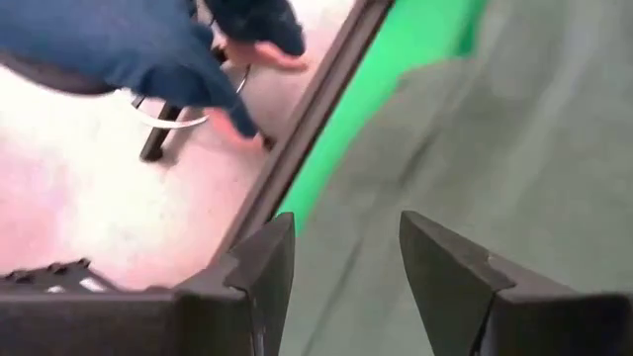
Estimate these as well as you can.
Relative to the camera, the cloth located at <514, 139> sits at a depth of 0.20m.
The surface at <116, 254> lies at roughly 1.00m from the camera.
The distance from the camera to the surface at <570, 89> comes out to 0.20m.
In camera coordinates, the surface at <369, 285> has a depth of 0.20m.
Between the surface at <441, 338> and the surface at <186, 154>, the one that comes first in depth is the surface at <441, 338>.
